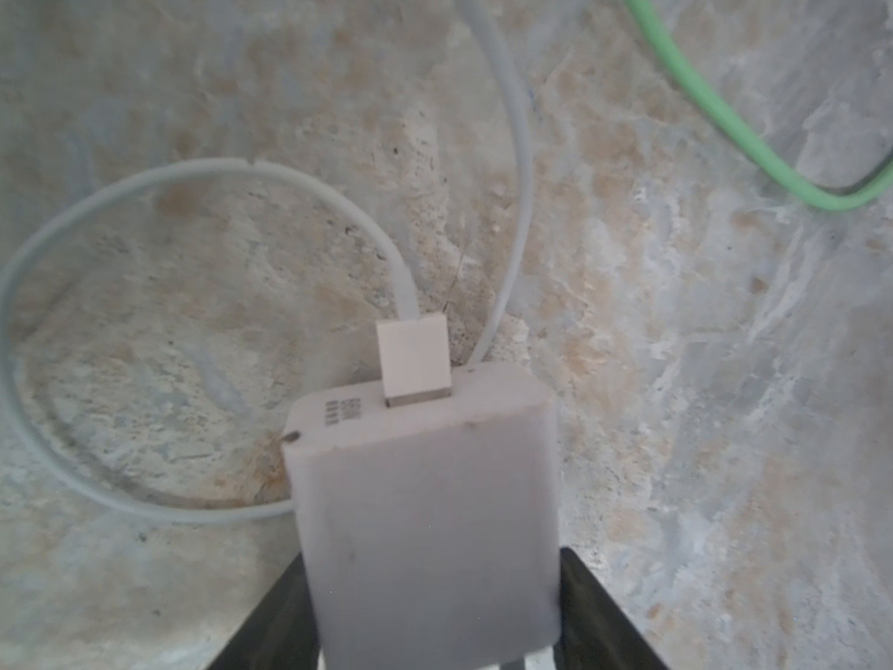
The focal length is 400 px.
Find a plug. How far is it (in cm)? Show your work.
Position in the image: (424, 513)
Edges: (300, 545), (558, 503)
Apparent span = √((558 − 300)² + (545 − 503)²) = 261 px
Physical span ≈ 4.6 cm
Distance = focal length × physical span ÷ apparent span = 400 × 4.6 ÷ 261 = 7.0 cm
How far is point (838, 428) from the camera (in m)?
0.123
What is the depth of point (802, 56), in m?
0.104
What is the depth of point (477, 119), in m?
0.093
